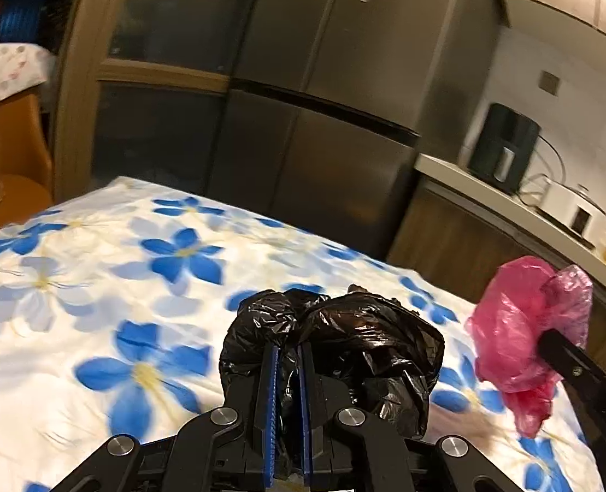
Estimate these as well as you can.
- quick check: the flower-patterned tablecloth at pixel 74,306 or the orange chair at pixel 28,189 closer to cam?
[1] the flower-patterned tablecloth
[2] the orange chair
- 1
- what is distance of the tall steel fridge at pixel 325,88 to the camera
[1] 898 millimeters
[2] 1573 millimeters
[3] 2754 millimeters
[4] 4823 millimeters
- 1
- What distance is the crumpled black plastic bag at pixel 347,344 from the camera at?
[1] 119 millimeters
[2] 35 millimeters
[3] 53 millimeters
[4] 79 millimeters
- 1
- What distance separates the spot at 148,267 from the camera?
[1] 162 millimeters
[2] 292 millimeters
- 2
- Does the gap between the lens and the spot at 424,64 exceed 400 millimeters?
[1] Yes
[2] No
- 1
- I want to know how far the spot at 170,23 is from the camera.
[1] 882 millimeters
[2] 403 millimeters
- 1
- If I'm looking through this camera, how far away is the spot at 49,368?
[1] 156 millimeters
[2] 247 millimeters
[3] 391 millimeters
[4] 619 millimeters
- 1
